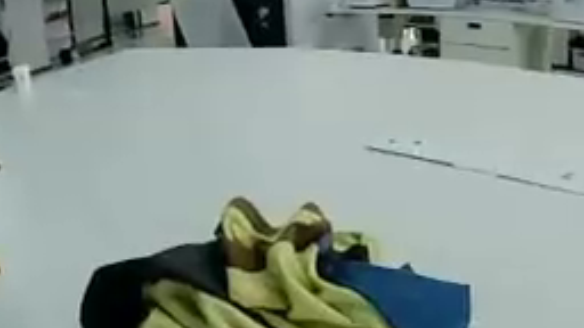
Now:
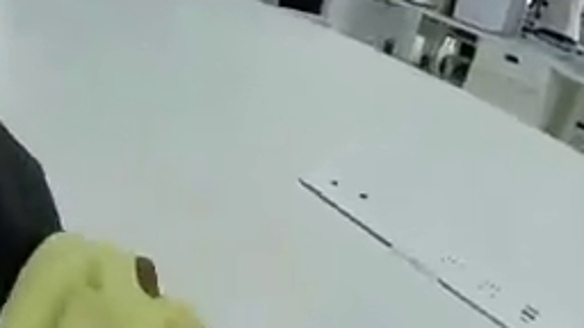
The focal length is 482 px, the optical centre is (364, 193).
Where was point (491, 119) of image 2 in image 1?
[485, 72]
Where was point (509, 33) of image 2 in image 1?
[463, 4]
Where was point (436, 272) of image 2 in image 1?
[493, 172]
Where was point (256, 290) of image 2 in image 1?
[379, 214]
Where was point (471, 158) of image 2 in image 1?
[479, 101]
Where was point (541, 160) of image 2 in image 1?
[534, 88]
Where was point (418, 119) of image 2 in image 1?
[426, 88]
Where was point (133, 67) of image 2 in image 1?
[180, 120]
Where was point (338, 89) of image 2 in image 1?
[353, 88]
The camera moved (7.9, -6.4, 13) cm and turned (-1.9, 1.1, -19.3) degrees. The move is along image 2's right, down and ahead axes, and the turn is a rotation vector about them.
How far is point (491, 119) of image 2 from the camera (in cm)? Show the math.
Same point in image 1: (485, 72)
Lens distortion: small
Without the rotation = (485, 72) rotated by (1.9, -1.1, 19.3) degrees = (512, 101)
Parallax in x = 512 - 491 = 21 px
Pixels from centre = 512 - 364 = 148 px
Depth = (focal length · move right - pixels from centre · move ahead) / parallax = (482 · 7.9 - 148 · 13) / 21 = (3807.8 - 1924) / 21 = 1883.8 / 21 = 89.7 cm
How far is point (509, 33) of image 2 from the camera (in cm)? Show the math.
Same point in image 1: (463, 4)
Lens distortion: too large to triangulate
Estimated depth ≈ 241.1 cm
